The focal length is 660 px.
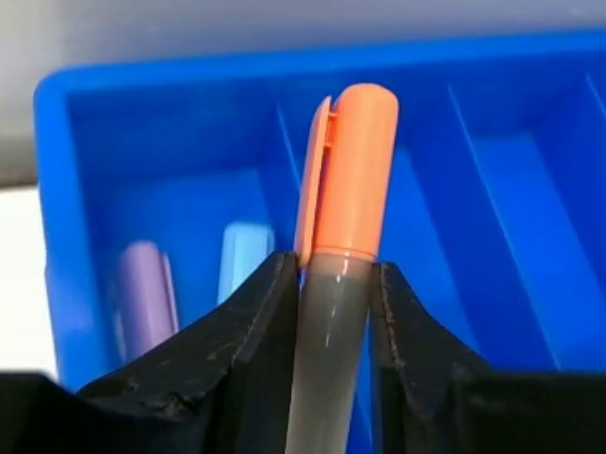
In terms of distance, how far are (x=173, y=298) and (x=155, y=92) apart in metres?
0.09

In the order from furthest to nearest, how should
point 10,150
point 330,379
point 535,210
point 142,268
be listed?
point 535,210
point 10,150
point 142,268
point 330,379

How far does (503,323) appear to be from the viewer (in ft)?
0.94

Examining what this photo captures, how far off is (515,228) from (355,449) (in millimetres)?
151

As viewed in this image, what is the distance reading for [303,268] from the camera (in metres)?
0.14

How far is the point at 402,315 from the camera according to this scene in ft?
0.35

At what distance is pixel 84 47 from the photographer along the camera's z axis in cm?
25.8

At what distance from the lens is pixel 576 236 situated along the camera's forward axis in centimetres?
34.5

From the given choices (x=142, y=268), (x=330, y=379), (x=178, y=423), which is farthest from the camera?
(x=142, y=268)

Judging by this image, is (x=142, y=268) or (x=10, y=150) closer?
(x=142, y=268)

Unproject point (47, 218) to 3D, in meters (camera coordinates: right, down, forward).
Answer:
(-0.080, -0.003, 0.214)

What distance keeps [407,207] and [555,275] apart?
0.281 feet

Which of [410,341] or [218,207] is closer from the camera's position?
[410,341]

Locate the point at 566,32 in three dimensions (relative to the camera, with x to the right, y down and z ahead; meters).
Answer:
(0.124, -0.092, 0.295)

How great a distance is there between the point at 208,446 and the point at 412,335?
42mm

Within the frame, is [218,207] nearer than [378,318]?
No

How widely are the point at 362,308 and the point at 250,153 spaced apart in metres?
0.18

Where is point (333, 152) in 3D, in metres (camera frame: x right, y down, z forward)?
(0.007, -0.017, 0.145)

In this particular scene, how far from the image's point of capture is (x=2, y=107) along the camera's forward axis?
0.28 metres

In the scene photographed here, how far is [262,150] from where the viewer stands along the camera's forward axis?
0.31m

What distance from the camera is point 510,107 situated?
0.33 metres

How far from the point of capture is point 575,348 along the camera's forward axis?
0.32 meters

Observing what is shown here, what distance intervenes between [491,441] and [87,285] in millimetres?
191
